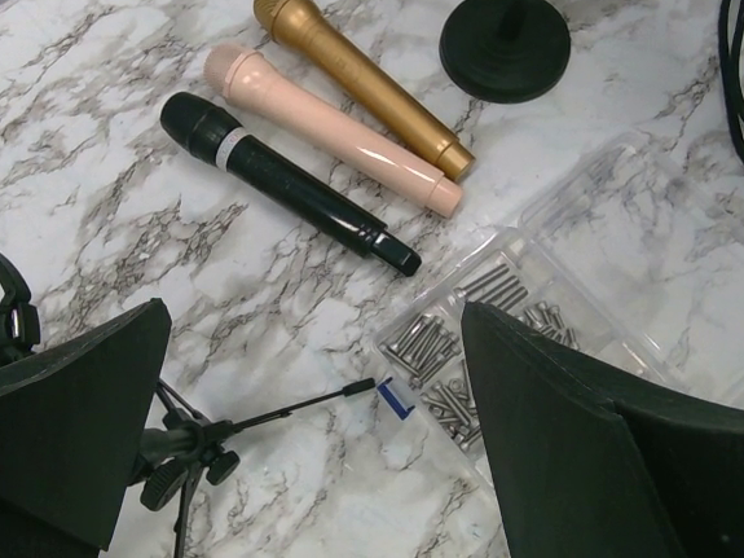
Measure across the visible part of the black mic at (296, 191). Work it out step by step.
Physical size ≈ 23.7 cm
Edge pixels: (165, 103), (416, 271)
Apparent size = √((416 − 165)² + (271 − 103)²) = 302 px
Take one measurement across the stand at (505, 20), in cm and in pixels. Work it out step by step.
Physical size ≈ 9.9 cm
Edge pixels: (444, 26), (560, 16)
Apparent size = √((560 − 444)² + (26 − 16)²) = 116 px
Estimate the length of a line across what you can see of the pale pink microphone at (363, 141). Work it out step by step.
Physical size ≈ 23.2 cm
Edge pixels: (207, 57), (461, 194)
Apparent size = √((461 − 207)² + (194 − 57)²) = 289 px
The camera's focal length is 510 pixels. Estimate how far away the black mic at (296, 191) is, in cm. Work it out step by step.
Distance from the camera = focal length × physical size ÷ apparent size = 510 × 23.7 ÷ 302 = 40.0 cm
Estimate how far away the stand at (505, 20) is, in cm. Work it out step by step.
Distance from the camera = focal length × physical size ÷ apparent size = 510 × 9.9 ÷ 116 = 43.5 cm
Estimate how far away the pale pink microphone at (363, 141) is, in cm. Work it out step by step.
Distance from the camera = focal length × physical size ÷ apparent size = 510 × 23.2 ÷ 289 = 40.9 cm
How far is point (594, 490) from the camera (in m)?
0.08
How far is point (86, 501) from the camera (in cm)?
9.9
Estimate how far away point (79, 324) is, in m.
0.39
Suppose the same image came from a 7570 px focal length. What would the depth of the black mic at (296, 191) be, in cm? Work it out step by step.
Distance from the camera = focal length × physical size ÷ apparent size = 7570 × 23.7 ÷ 302 = 594.1 cm
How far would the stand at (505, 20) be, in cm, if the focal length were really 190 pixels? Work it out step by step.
Distance from the camera = focal length × physical size ÷ apparent size = 190 × 9.9 ÷ 116 = 16.2 cm
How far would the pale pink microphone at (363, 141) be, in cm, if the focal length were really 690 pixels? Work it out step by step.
Distance from the camera = focal length × physical size ÷ apparent size = 690 × 23.2 ÷ 289 = 55.4 cm
